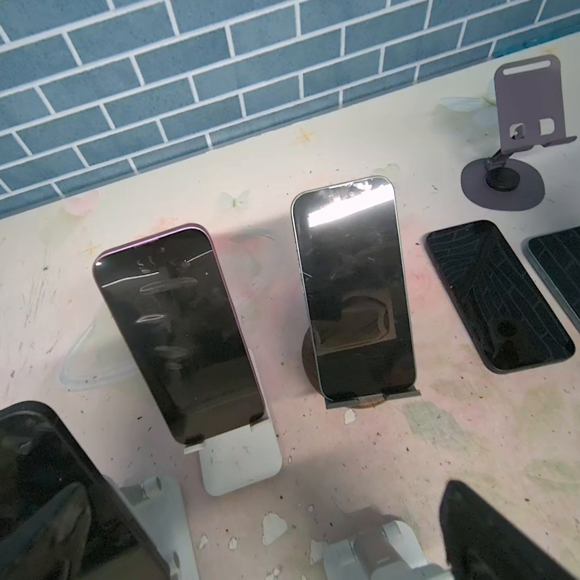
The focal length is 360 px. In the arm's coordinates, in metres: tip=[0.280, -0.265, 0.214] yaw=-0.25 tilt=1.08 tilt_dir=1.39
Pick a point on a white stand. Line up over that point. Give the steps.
White stand: at (153, 499)
Where the gripper would land: (298, 528)
Error right in the image ≈ -0.113 m
Error up in the image ≈ 0.019 m
Image right, in the arm's axes = (cos(yaw), sin(yaw)) = (cos(-0.25), sin(-0.25)) = (0.969, -0.247)
Image up, in the arm's axes = (-sin(yaw), cos(yaw)) = (0.247, 0.969)
Move = error right * image right + error up * image up = -0.113 * (0.969, -0.247) + 0.019 * (0.247, 0.969) = (-0.105, 0.046) m
Goal = tip + move = (0.280, -0.265) + (-0.105, 0.046) = (0.175, -0.219) m
Length of the move = sqrt((-0.105)^2 + 0.046^2) = 0.115 m
Already lined up (within 0.02 m)? 0.115 >= 0.02, so no
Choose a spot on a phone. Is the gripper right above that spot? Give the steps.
Phone: at (160, 281)
Where the gripper would land: (298, 528)
Error right in the image ≈ -0.069 m
Error up in the image ≈ 0.109 m
Image right, in the arm's axes = (cos(yaw), sin(yaw)) = (cos(-0.25), sin(-0.25)) = (0.969, -0.247)
Image up, in the arm's axes = (-sin(yaw), cos(yaw)) = (0.247, 0.969)
Move = error right * image right + error up * image up = -0.069 * (0.969, -0.247) + 0.109 * (0.247, 0.969) = (-0.040, 0.123) m
Goal = tip + move = (0.280, -0.265) + (-0.040, 0.123) = (0.240, -0.142) m
Length of the move = sqrt((-0.040)^2 + 0.123^2) = 0.129 m
Lined up (within 0.02 m)? 0.129 >= 0.02, so no
